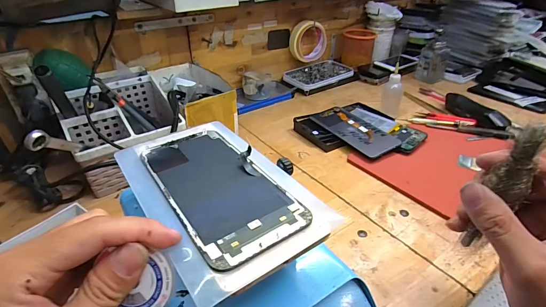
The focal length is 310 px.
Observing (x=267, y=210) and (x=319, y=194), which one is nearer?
(x=267, y=210)

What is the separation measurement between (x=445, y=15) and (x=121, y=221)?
95.3 cm

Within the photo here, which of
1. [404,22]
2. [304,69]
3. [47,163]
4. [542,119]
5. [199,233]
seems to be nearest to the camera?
[199,233]

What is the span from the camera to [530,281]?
0.200 m

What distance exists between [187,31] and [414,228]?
50.8cm

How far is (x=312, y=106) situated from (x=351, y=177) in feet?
0.805

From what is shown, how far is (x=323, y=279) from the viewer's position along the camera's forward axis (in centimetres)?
23.4

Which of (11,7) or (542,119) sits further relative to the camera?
(542,119)

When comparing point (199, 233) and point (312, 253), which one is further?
point (312, 253)

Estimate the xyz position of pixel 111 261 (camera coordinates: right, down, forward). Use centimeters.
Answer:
(-8.9, 5.9, 17.1)

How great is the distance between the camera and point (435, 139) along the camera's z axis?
0.541 m

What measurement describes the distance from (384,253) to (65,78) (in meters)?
0.488

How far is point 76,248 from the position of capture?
15.8 centimetres

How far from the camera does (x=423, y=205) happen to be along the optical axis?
41.3 centimetres

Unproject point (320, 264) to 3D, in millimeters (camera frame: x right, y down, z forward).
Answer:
(37, 86, 244)

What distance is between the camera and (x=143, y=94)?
535mm

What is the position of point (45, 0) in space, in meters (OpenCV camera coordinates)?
(-0.321, -0.215, 0.440)

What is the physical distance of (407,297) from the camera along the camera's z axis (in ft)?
1.014

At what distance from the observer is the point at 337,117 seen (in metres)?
0.577

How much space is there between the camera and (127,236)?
0.562 ft

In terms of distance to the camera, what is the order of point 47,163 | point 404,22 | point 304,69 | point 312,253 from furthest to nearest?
point 404,22
point 304,69
point 47,163
point 312,253

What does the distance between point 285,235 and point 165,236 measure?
0.238 ft

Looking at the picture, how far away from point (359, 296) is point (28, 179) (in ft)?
1.395
